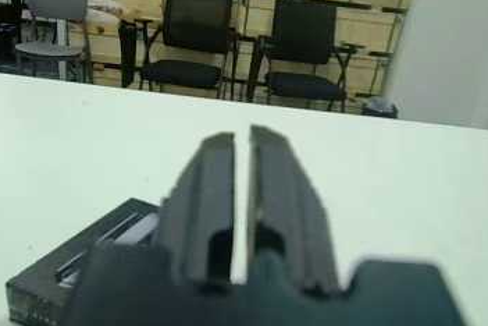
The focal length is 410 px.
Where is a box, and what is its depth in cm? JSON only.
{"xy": [39, 291], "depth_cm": 20.8}
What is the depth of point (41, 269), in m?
0.223
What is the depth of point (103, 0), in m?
2.202
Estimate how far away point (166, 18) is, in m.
2.063
